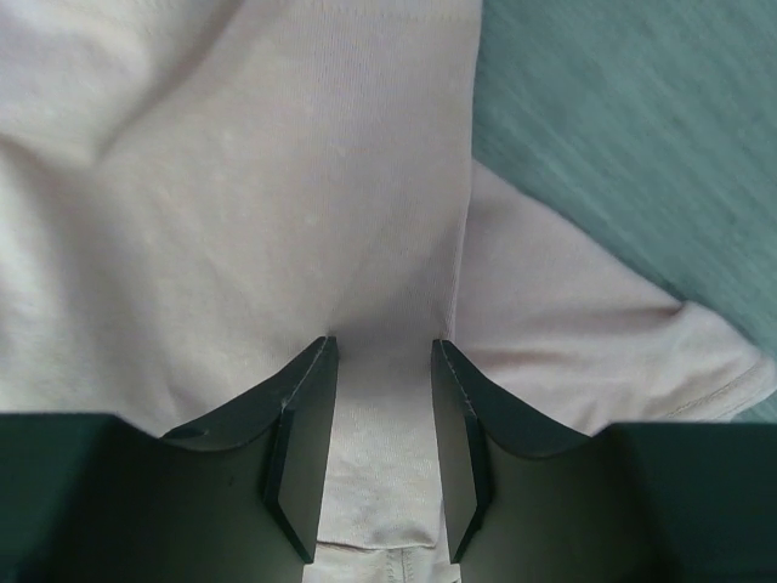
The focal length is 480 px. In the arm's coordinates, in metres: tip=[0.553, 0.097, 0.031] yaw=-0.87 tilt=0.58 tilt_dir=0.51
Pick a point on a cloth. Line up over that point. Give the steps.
Cloth: pixel (236, 179)
Where the gripper would land: (381, 347)
Gap right in the picture ≈ -0.040 m
Gap up in the picture ≈ 0.052 m
Picture right, in the arm's axes = (cos(yaw), sin(yaw)) = (cos(-0.87), sin(-0.87)) = (0.645, -0.764)
Picture up, in the arm's axes = (-sin(yaw), cos(yaw)) = (0.764, 0.645)
Move = gap right * picture right + gap up * picture up = -0.040 * (0.645, -0.764) + 0.052 * (0.764, 0.645) = (0.014, 0.064) m
Target = tip + move = (0.553, 0.097) + (0.014, 0.064) = (0.567, 0.161) m
Length of the move = sqrt(0.014^2 + 0.064^2) = 0.066 m
Lined up before moving (within 0.02 m)? 0.066 >= 0.02, so no
